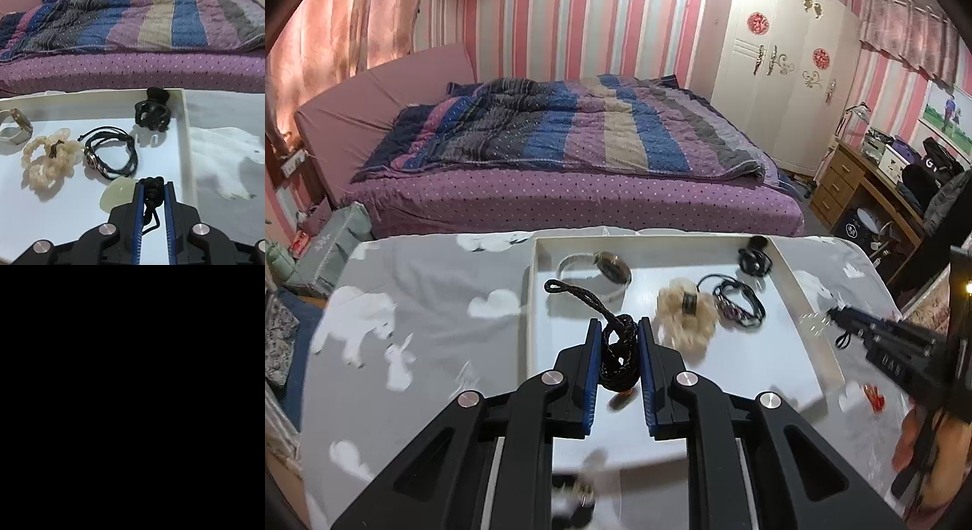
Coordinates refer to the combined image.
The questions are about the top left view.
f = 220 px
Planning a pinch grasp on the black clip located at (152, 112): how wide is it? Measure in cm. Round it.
My estimate is 5 cm.
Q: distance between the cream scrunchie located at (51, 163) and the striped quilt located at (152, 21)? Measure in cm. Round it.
Roughly 105 cm in a straight line.
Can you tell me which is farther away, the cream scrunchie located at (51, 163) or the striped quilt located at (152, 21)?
The striped quilt is the more distant one.
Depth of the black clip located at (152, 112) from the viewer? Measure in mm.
Roughly 267 mm from the viewpoint.
